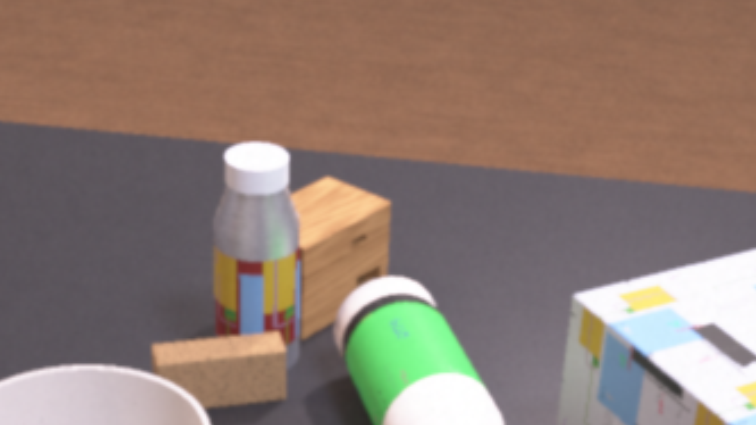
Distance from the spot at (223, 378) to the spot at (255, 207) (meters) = 0.084
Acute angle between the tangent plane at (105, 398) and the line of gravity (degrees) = 8
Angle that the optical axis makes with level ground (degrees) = 27
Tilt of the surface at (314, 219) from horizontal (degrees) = 0
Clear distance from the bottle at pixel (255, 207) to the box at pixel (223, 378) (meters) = 0.004
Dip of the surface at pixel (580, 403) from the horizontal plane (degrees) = 90
